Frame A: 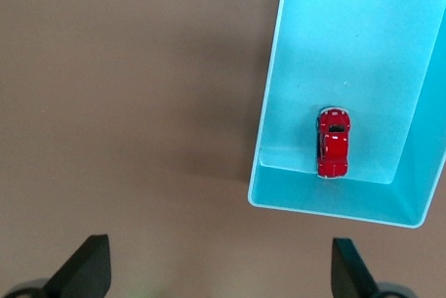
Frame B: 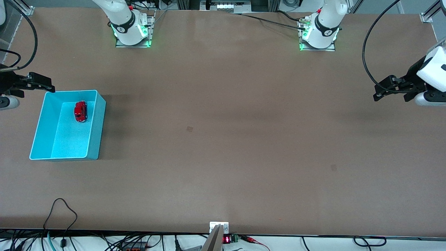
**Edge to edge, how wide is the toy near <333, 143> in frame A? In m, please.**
0.043 m.

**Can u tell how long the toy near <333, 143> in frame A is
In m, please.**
0.105 m.

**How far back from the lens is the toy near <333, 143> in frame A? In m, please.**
0.540 m.

